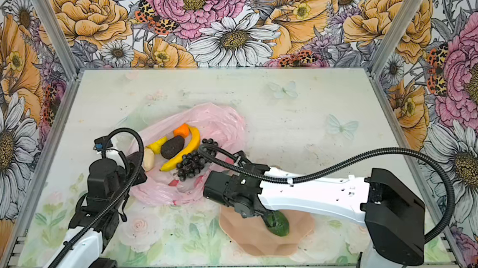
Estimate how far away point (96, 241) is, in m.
0.588
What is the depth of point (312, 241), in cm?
83.0
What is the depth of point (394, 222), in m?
0.444
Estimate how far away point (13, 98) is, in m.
0.911
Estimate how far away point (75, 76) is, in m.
1.260
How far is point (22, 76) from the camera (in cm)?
95.1
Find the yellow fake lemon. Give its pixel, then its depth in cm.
(156, 146), 95.7 cm
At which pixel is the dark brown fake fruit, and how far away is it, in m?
(170, 147), 0.956 m
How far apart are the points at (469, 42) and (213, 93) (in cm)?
76.1
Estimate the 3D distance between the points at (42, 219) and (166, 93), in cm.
54.3
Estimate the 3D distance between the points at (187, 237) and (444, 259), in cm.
66.1
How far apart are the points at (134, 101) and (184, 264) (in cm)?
58.2
